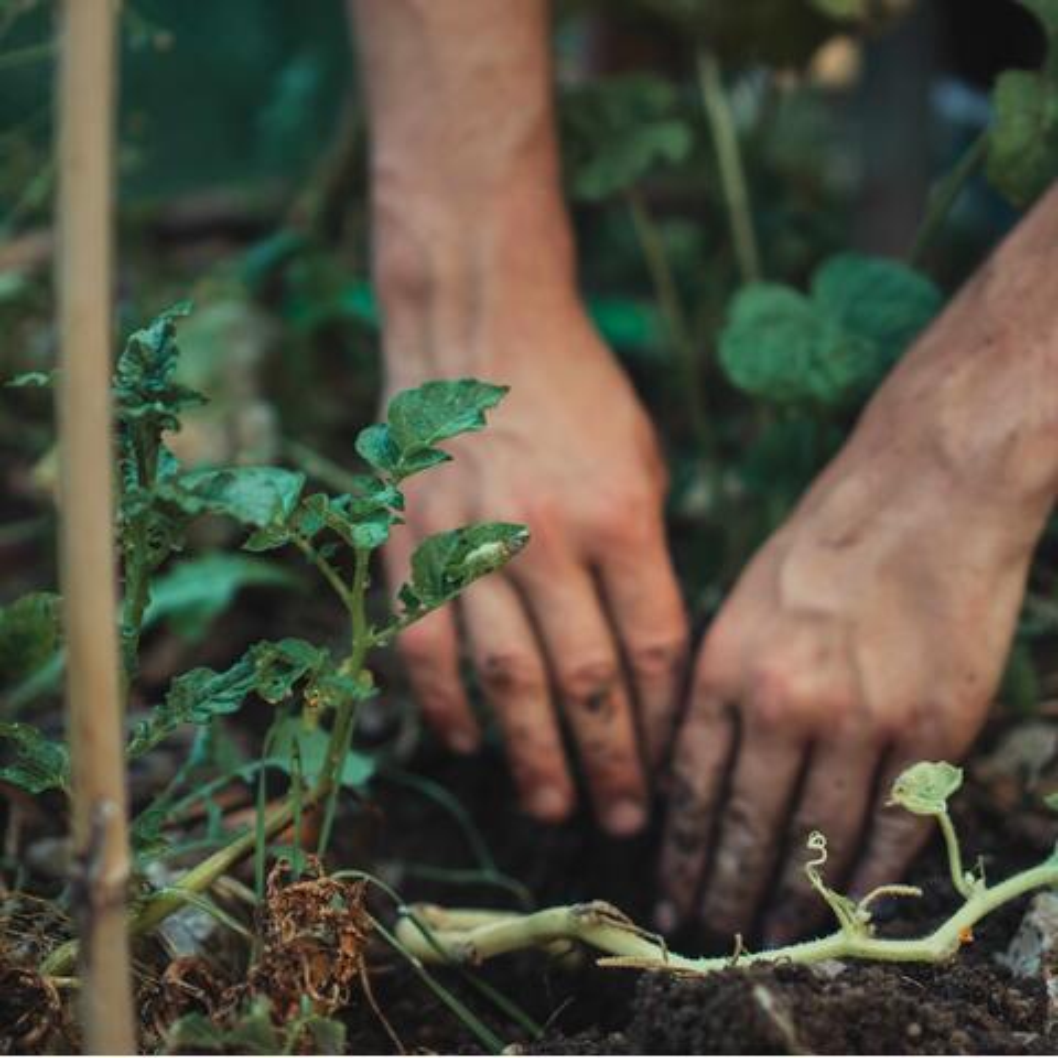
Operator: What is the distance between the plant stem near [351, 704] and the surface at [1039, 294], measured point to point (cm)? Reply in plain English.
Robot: The direct distance between the plant stem near [351, 704] and the surface at [1039, 294] works out to 29.0 cm.
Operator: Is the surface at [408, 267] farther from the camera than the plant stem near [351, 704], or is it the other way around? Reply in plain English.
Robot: Of the surface at [408, 267] and the plant stem near [351, 704], the camera is farther from the surface at [408, 267].
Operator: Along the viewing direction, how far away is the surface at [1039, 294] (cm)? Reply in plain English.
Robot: The camera is separated from the surface at [1039, 294] by 85.6 cm.
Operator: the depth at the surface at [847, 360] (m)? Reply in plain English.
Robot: In camera coordinates, the surface at [847, 360] has a depth of 0.947 m.
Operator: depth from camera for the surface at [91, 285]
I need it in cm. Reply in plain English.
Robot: The surface at [91, 285] has a depth from the camera of 61.0 cm.
